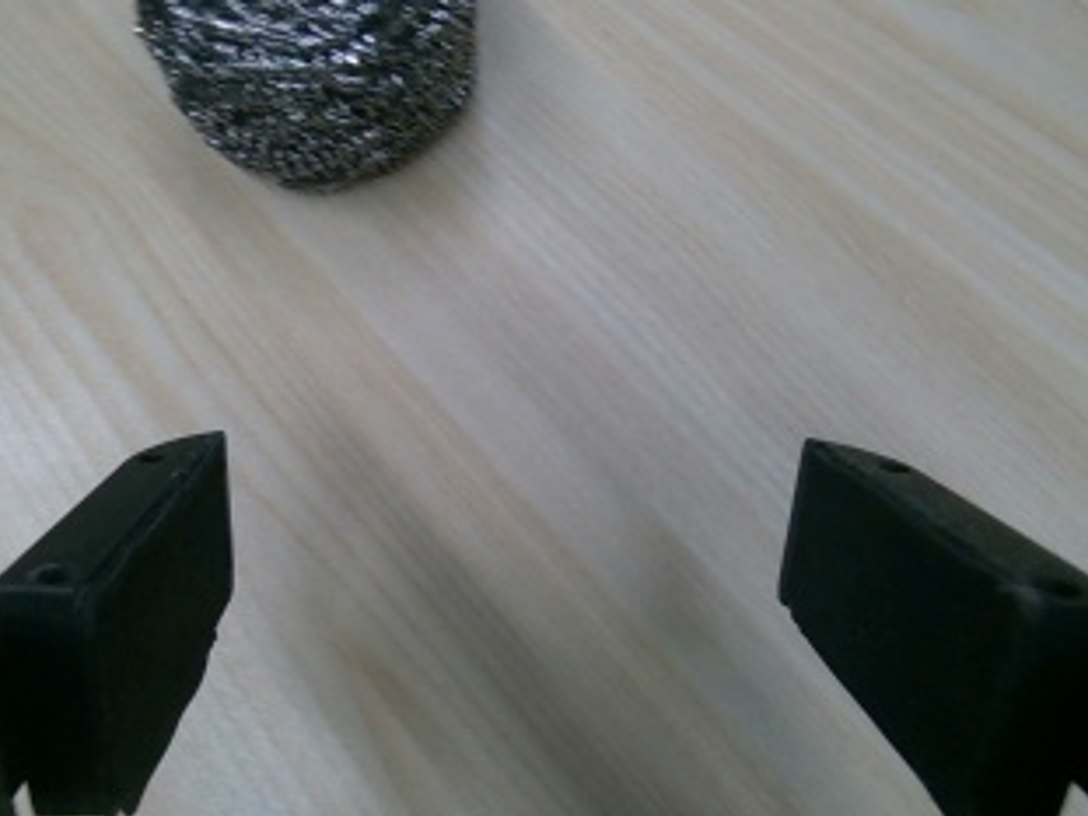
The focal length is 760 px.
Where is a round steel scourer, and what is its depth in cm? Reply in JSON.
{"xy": [323, 85], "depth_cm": 11.7}
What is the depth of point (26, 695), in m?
0.063
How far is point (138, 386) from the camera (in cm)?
13.9
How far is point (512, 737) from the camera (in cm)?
12.2
